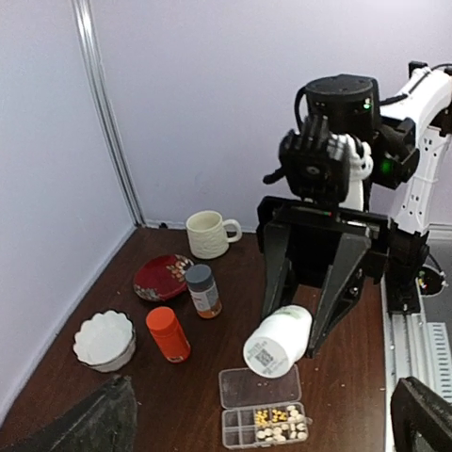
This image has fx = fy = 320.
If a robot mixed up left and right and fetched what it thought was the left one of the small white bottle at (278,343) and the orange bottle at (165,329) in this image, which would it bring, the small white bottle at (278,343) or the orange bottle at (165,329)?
the small white bottle
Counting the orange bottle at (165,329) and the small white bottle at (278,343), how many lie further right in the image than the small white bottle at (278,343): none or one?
none
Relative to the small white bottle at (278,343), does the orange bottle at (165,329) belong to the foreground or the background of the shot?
the background
